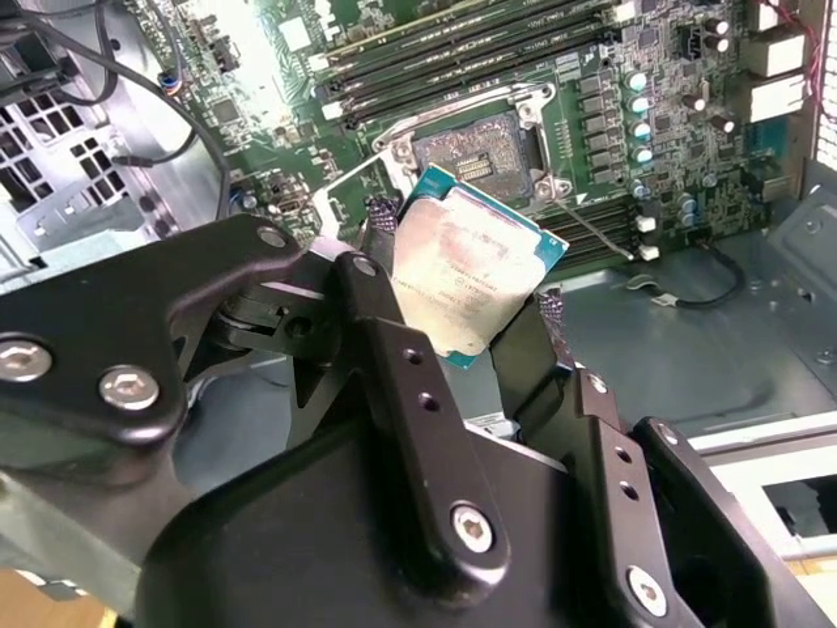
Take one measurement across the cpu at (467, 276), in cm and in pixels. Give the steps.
Physical span ≈ 4.3 cm
Edge pixels: (395, 232), (520, 309)
Span in the image = √((520 - 395)² + (309 - 232)²) = 147 px
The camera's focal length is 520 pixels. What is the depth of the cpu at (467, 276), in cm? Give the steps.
Depth = focal length × physical span / span in the image = 520 × 4.3 / 147 = 15.2 cm
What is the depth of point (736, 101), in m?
0.263
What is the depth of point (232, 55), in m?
0.268
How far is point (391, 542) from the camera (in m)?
0.063
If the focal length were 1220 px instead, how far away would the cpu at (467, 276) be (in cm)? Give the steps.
Depth = focal length × physical span / span in the image = 1220 × 4.3 / 147 = 35.7 cm
